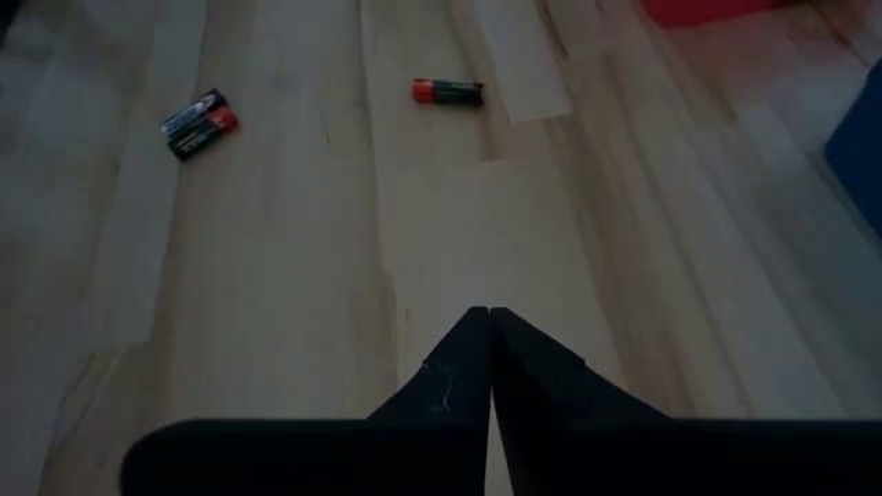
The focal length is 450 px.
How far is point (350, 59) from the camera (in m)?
0.342
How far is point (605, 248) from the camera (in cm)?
24.5
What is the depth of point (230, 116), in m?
0.316
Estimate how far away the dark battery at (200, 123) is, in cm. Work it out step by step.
Physical size ≈ 4.8 cm
Edge pixels: (169, 144), (228, 106)
Apparent size = sqrt((228 - 169)^2 + (144 - 106)^2) = 70 px
Depth = focal length * physical size / apparent size = 450 * 4.8 / 70 = 30.9 cm
